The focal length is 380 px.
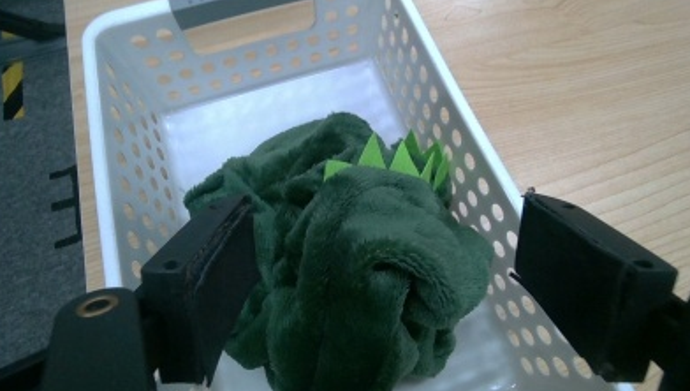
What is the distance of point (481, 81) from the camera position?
0.904ft

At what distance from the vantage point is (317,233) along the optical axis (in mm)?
140

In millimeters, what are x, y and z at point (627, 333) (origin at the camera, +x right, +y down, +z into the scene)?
(51, 25, 68)

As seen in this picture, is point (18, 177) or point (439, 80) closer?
point (439, 80)

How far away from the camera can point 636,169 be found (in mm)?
250

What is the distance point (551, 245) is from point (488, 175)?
0.093 metres

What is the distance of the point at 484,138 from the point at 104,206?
6.62 inches

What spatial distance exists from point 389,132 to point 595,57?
173mm

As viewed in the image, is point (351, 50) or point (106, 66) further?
point (351, 50)

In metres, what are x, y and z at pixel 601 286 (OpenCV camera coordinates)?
(0.048, 0.017, 0.071)

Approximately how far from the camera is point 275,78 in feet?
0.879

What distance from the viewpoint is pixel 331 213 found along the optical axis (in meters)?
0.140

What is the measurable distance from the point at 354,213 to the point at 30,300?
3.203ft

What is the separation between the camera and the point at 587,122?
0.864 ft

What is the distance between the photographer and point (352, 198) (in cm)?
14.3

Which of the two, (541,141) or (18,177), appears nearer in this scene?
(541,141)

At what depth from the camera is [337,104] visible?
0.870 feet
